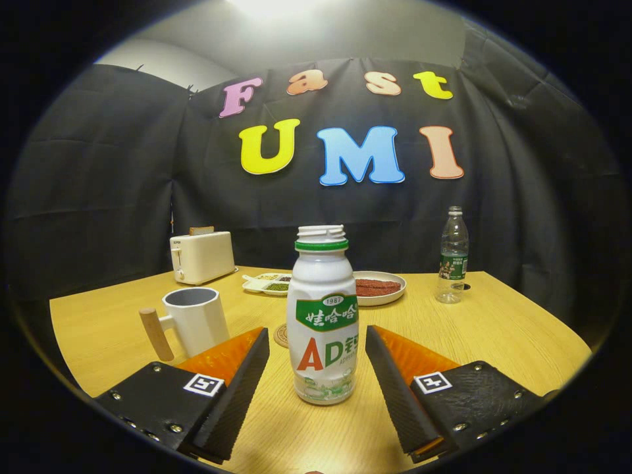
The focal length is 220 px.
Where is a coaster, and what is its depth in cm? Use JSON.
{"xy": [280, 334], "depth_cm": 30.4}
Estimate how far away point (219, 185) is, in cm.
98.2
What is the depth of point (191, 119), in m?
1.012
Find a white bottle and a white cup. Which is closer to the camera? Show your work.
White bottle: at (321, 288), depth ≈ 14.1 cm
White cup: at (195, 318), depth ≈ 20.6 cm
Compare the depths: 14.1 < 20.6
Closer to the camera: white bottle
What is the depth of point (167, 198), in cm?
102.2
